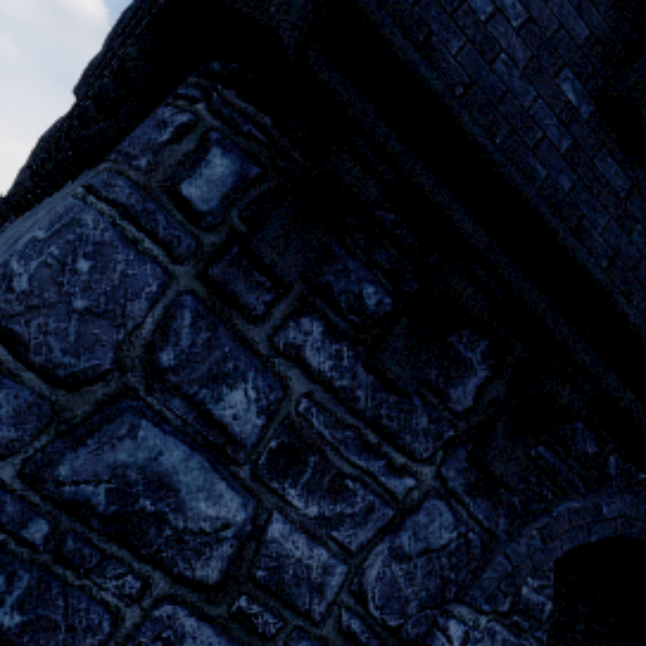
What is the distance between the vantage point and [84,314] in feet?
13.0

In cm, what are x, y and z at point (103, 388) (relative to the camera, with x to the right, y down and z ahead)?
(-106, 30, 402)

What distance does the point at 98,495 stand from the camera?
13.3ft

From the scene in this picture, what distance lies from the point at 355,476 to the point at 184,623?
116cm

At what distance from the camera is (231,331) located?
4250mm

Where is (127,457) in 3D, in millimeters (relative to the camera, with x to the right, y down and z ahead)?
(-956, 645, 4102)

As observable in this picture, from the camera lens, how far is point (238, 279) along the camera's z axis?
4238mm

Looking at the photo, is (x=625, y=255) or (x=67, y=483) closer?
(x=67, y=483)

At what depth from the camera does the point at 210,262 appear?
4.17 m

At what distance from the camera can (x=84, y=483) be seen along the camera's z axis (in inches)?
159

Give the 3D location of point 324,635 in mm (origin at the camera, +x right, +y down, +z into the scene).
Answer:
(40, 1752, 4634)

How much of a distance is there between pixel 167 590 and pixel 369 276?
1.97 metres

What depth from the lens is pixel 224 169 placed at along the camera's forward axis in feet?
13.6

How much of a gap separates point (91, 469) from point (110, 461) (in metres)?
0.09

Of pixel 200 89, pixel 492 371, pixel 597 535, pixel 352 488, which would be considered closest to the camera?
pixel 200 89

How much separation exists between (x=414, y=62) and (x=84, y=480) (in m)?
2.70

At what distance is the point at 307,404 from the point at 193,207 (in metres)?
1.28

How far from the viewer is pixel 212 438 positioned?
168 inches

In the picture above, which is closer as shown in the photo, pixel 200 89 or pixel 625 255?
pixel 200 89

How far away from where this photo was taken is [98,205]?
4035 millimetres

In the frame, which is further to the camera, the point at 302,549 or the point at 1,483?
the point at 302,549

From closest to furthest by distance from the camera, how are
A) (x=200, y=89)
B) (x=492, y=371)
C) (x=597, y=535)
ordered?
(x=200, y=89) → (x=492, y=371) → (x=597, y=535)

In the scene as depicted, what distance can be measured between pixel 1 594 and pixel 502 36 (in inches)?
152
